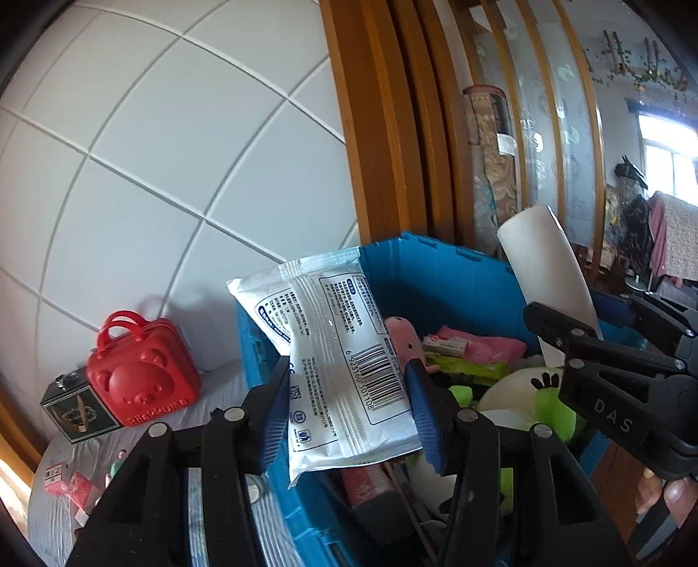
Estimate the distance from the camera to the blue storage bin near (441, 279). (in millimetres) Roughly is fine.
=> 531 millimetres
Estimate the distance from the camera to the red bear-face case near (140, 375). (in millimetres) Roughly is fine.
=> 472 millimetres
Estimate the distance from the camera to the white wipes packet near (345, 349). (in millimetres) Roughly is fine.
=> 114 millimetres
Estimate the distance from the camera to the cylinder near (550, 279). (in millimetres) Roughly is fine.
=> 126 millimetres
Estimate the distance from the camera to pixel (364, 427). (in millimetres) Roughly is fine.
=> 106 millimetres
